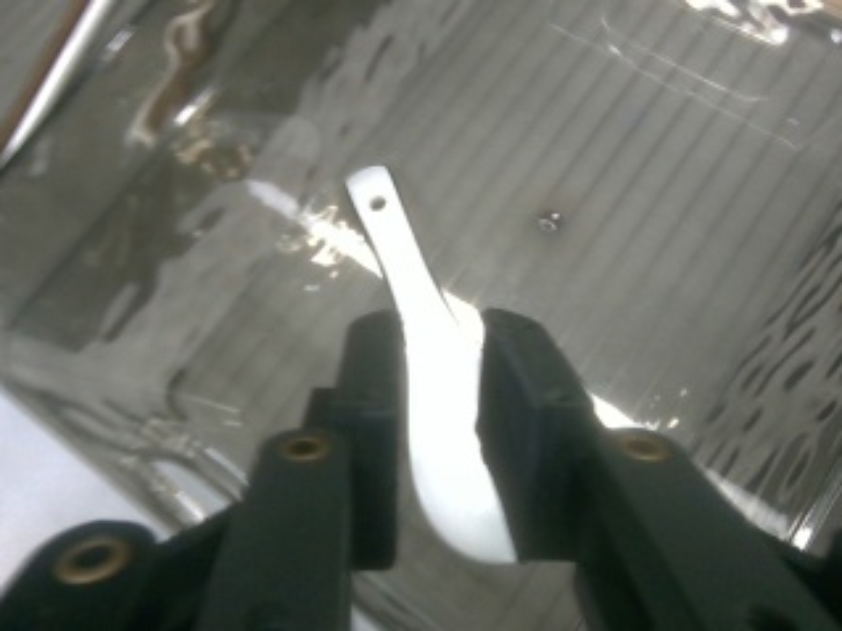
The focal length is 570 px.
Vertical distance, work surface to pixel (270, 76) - 2 centimetres
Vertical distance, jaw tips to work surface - 7 centimetres
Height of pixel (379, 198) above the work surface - 0 centimetres
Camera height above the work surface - 18 centimetres
